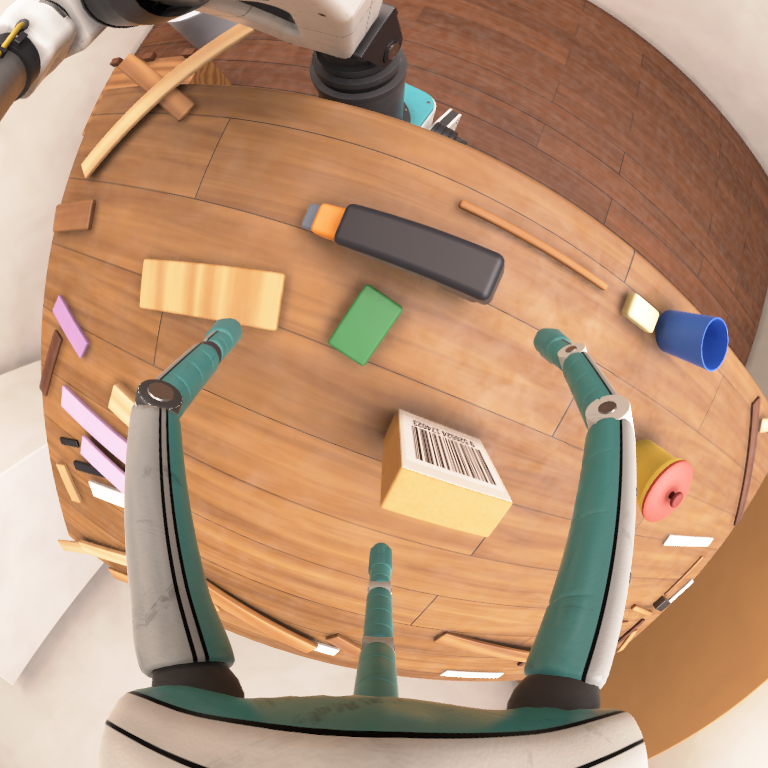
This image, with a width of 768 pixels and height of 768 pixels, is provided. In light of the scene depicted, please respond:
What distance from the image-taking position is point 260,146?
0.31 metres

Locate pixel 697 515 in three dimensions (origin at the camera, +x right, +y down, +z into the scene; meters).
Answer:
(0.740, 0.310, 0.482)

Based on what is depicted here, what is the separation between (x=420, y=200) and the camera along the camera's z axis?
13.16 inches

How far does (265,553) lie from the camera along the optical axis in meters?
0.50

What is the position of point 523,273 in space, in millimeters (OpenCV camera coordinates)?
(167, -132, 356)

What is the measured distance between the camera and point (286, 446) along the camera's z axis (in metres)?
0.43

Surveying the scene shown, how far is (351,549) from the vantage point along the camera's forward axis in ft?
1.59

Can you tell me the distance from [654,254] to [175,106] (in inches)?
63.53

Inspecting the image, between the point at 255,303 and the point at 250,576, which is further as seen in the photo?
the point at 250,576

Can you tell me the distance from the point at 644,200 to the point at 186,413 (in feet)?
5.50

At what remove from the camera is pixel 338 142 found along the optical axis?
1.027 ft

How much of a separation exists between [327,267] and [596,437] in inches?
13.59

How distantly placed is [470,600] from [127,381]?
0.72m

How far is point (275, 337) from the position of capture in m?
0.39

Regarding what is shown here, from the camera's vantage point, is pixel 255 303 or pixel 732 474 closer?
pixel 255 303

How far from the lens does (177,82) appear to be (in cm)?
25.6

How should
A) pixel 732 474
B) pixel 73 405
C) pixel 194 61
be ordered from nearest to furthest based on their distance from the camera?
pixel 194 61, pixel 73 405, pixel 732 474

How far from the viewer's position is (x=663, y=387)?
39.3 centimetres

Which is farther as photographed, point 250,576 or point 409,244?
point 250,576

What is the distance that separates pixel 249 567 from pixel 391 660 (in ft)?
1.76

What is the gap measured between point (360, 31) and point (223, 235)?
0.953ft

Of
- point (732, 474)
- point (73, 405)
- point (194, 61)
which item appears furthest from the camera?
point (732, 474)

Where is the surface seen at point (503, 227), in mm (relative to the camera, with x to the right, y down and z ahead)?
(137, -179, 332)
